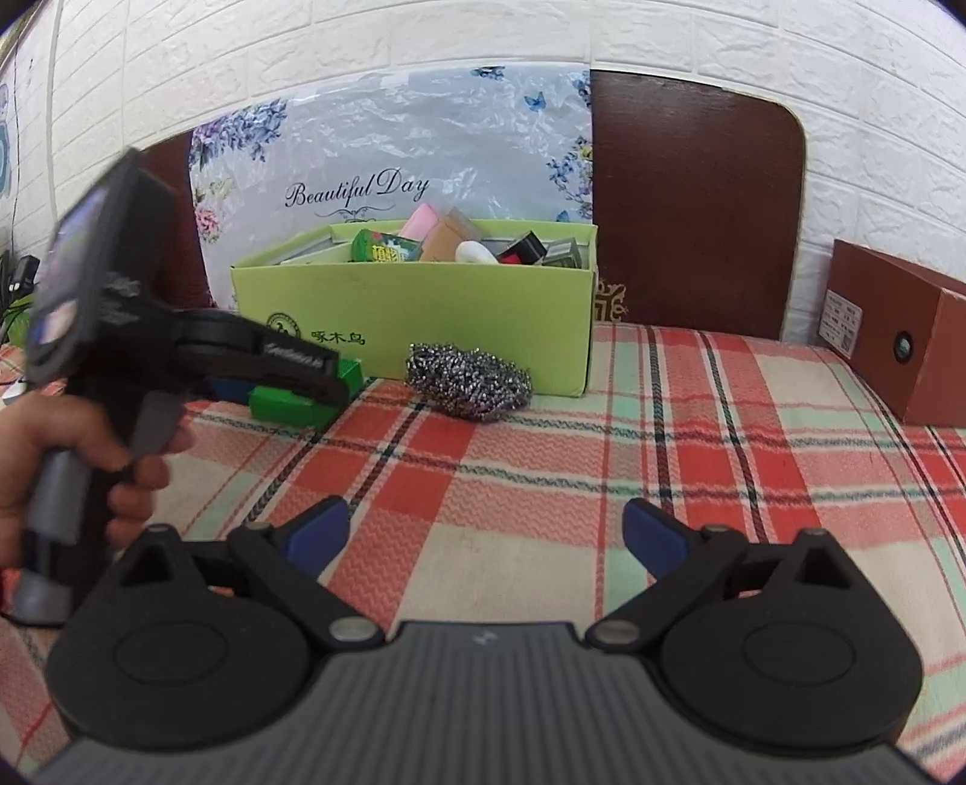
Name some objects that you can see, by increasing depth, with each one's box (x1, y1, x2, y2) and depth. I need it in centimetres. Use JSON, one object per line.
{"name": "white oval object", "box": [455, 240, 499, 264], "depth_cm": 26.4}
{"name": "green box", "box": [232, 220, 597, 397], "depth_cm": 27.0}
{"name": "green box", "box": [249, 359, 364, 431], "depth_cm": 27.3}
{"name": "brown cardboard box", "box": [420, 208, 482, 261], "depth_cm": 32.1}
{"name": "green snack package", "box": [351, 229, 421, 263], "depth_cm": 32.9}
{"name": "dark brown wooden chair", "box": [592, 71, 805, 339], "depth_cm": 34.4}
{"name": "floral plastic bag", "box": [189, 63, 592, 308], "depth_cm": 36.2}
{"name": "pink block", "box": [398, 203, 440, 242], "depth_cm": 38.2}
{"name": "dark brown wooden chair", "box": [145, 130, 214, 308], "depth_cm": 52.2}

